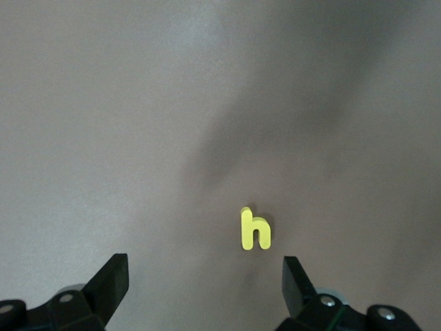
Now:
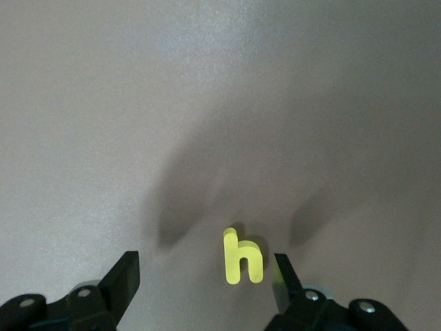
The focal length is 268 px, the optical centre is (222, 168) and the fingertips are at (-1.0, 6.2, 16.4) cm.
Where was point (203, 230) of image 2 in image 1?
[218, 209]
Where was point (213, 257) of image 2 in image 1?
[230, 229]
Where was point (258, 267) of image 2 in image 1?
[267, 237]
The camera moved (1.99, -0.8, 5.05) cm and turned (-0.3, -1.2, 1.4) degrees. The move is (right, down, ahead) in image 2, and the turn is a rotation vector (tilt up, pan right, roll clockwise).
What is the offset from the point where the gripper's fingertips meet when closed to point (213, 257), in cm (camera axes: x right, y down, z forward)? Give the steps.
In image 1: (230, 229)
Lens distortion: small
With the camera's turn undone = (230, 229) rotated by (0.3, 1.2, -1.4) degrees = (237, 227)
Shift in y = 227 − 257 = -30 px
Pixels from centre = 227 − 168 = 59 px
Depth = (focal length × move down − pixels from centre × move ahead) / shift = (268 × (-0.8) − 59 × 5.05) / (-30) = (-214.4 − 297.95) / (-30) = -512.35 / (-30) = 17.1 cm
Right of the camera = (x − centre x) × depth / focal length = (213 − 222) × 17.1 / 268 = -0.6 cm
Down from the camera = (y − centre y) × depth / focal length = (257 − 168) × 17.1 / 268 = 5.7 cm
From the fingertips = (right, down, depth) − fingertips = (-0.6, 5.7, 17.1) − (-1.0, 6.2, 16.4) = (0.4, -0.5, 0.7) cm
Between the fingers? maybe
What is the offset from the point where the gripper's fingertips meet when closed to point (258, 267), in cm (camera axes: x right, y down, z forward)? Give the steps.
In image 1: (267, 237)
Lens distortion: small
With the camera's turn undone = (267, 237) rotated by (0.3, 1.2, -1.4) degrees = (274, 235)
Shift in y = 235 − 267 = -32 px
Pixels from centre = 235 − 168 = 67 px
Depth = (focal length × move down − pixels from centre × move ahead) / shift = (268 × (-0.8) − 67 × 5.05) / (-32) = (-214.4 − 338.35) / (-32) = -552.75 / (-32) = 17.3 cm
Right of the camera = (x − centre x) × depth / focal length = (258 − 222) × 17.3 / 268 = 2.3 cm
Down from the camera = (y − centre y) × depth / focal length = (267 − 168) × 17.3 / 268 = 6.4 cm
From the fingertips = (right, down, depth) − fingertips = (2.3, 6.4, 17.3) − (-1.0, 6.2, 16.4) = (3.3, 0.2, 0.9) cm
Between the fingers? maybe
